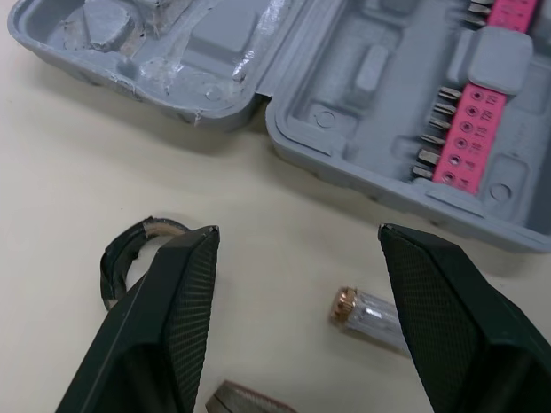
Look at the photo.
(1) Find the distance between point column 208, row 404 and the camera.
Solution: 12.5 centimetres
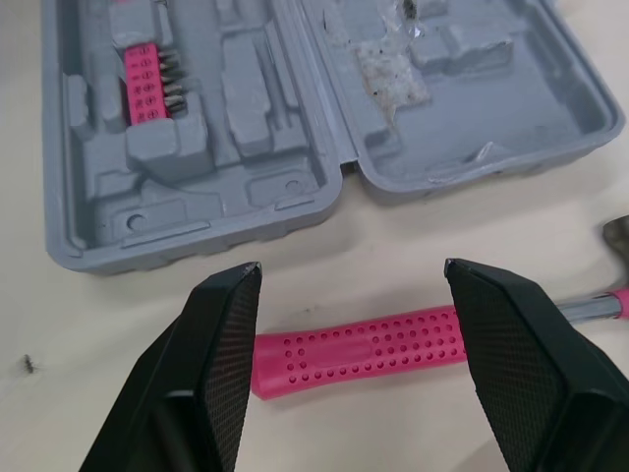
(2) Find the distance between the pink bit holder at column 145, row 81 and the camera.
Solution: 18.5 centimetres
